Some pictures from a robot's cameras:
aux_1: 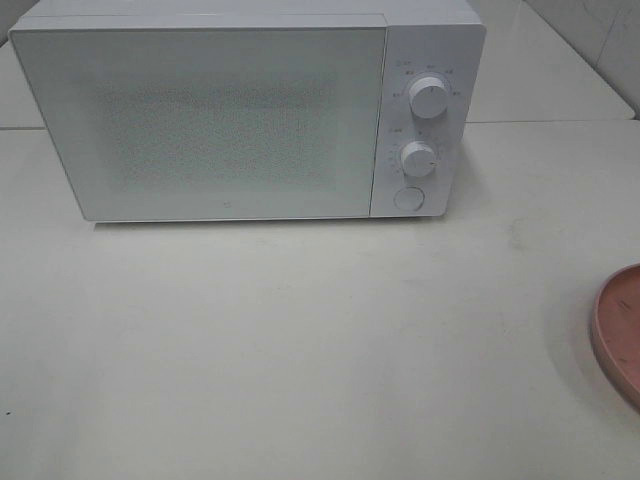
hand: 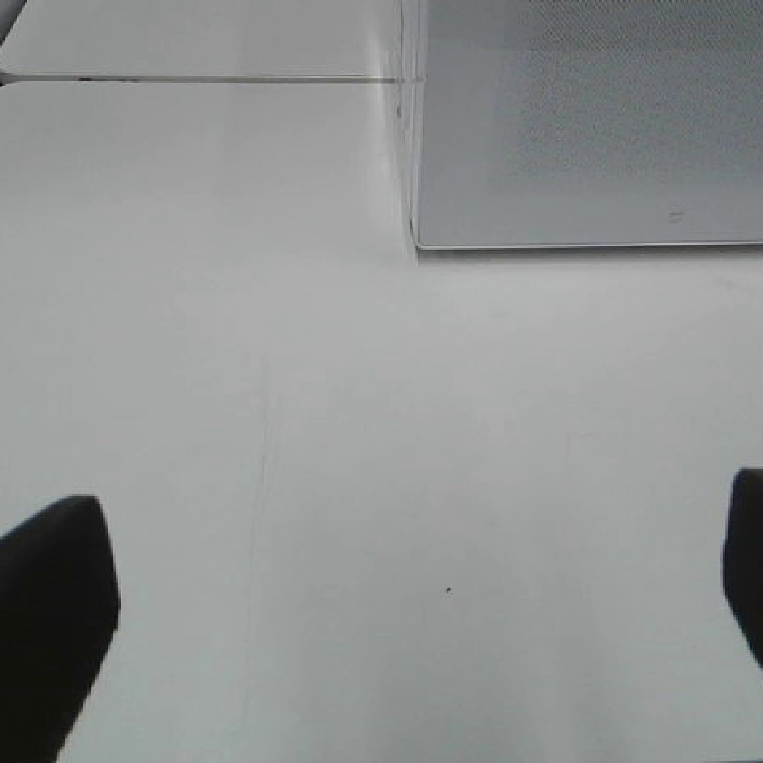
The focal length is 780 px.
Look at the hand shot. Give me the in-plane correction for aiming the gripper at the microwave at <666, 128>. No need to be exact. 6 in to the right / 1 in up.
